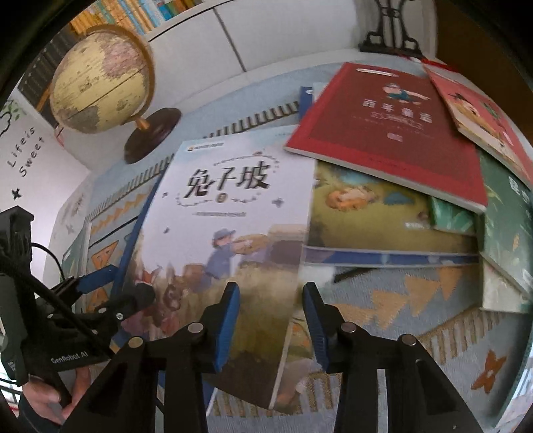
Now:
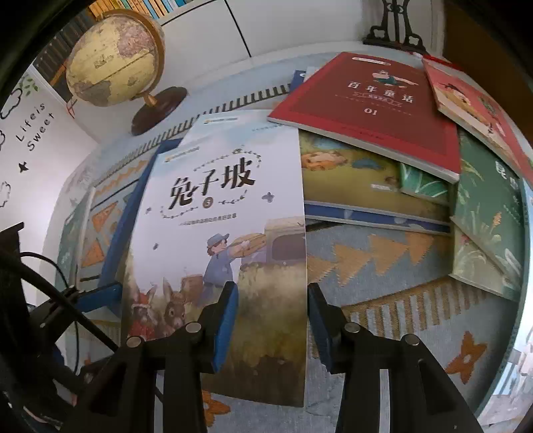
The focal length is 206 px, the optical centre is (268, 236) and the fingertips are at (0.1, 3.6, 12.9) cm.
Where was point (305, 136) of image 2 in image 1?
[329, 169]
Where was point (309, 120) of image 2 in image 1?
[334, 151]
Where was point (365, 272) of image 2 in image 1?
[403, 315]
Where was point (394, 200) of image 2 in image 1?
[428, 239]
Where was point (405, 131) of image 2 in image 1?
[431, 158]
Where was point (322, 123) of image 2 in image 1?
[347, 154]
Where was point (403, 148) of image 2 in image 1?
[432, 179]
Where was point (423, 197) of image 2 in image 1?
[453, 231]
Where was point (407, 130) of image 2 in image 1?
[432, 158]
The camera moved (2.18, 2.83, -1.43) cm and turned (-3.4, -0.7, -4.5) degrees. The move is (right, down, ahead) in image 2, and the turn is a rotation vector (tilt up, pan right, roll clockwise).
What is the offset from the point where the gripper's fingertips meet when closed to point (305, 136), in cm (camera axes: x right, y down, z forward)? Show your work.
Match in image 1: (329, 169)
Lens distortion: significant, but it mostly cancels in the depth
With the camera's turn undone = (329, 169) rotated by (3.4, 0.7, 4.5) degrees = (339, 160)
Parallax in x = 339 - 305 = 34 px
Pixels from centre = 339 - 268 = 71 px
Depth = (focal length * move right - pixels from centre * move ahead) / parallax = (206 * 2.18 - 71 * (-1.43)) / 34 = (449.08 - (-101.53)) / 34 = 550.61 / 34 = 16.2 cm
Right of the camera ≈ 3.2 cm
Down from the camera ≈ -8.7 cm
Offset = (right, down, depth) - fingertips = (3.2, -8.7, 16.2) - (0.1, 3.6, 12.9) = (3.1, -12.3, 3.3) cm
Would closing now pinch that exact spot? no
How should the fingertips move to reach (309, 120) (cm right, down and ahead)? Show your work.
Match in image 1: (334, 151)
Lens distortion: significant, but it mostly cancels in the depth
With the camera's turn undone = (334, 151) rotated by (3.4, 0.7, 4.5) degrees = (346, 142)
Parallax in x = 346 - 309 = 37 px
Pixels from centre = 346 - 268 = 78 px
Depth = (focal length * move right - pixels from centre * move ahead) / parallax = (206 * 2.18 - 78 * (-1.43)) / 37 = (449.08 - (-111.54)) / 37 = 560.62 / 37 = 15.2 cm
Right of the camera ≈ 3.5 cm
Down from the camera ≈ -9.8 cm
Offset = (right, down, depth) - fingertips = (3.5, -9.8, 15.2) - (0.1, 3.6, 12.9) = (3.4, -13.4, 2.3) cm
Would closing now pinch that exact spot? no
